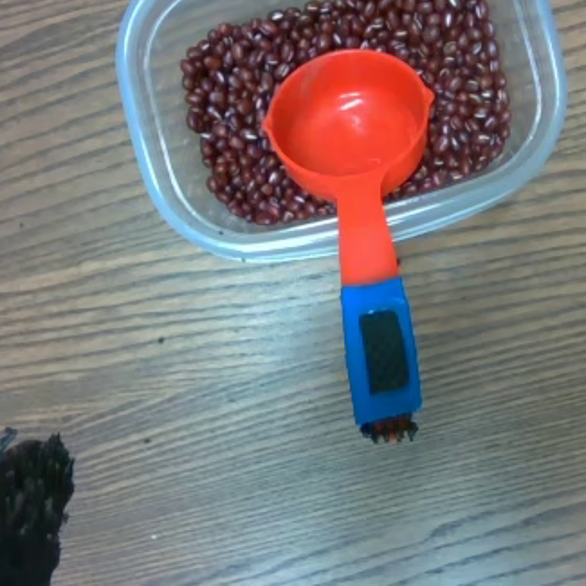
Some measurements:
Move the jaws to point at the scoop at (348, 116): how far each way? No need to be exact. Write numbers in words.
one centimetre left, two centimetres up

How far in the gripper's pointing direction does the scoop at (348, 116) lie beyond the fingertips? No need to be exact. Write numbers in words.
nineteen centimetres

